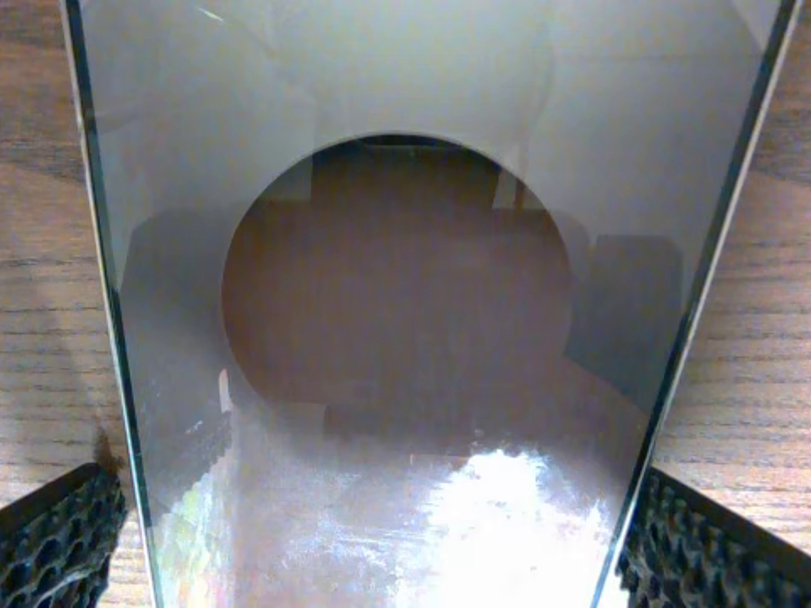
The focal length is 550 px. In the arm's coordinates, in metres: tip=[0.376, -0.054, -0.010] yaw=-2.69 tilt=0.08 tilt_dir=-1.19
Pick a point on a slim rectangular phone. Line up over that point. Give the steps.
Slim rectangular phone: at (413, 184)
Where the gripper would land: (365, 498)
Gap right in the picture ≈ 0.006 m
Gap up in the picture ≈ 0.055 m
Picture right, in the arm's axes = (cos(yaw), sin(yaw)) = (cos(-2.69), sin(-2.69)) = (-0.900, -0.436)
Picture up, in the arm's axes = (-sin(yaw), cos(yaw)) = (0.436, -0.900)
Move = gap right × picture right + gap up × picture up = 0.006 × (-0.900, -0.436) + 0.055 × (0.436, -0.900) = (0.019, -0.052) m
Goal = tip + move = (0.376, -0.054) + (0.019, -0.052) = (0.395, -0.106) m
Distance to move = √(0.019² + (-0.052)²) = 0.055 m
Lined up already (within 0.02 m)? 0.055 ≥ 0.02, so no
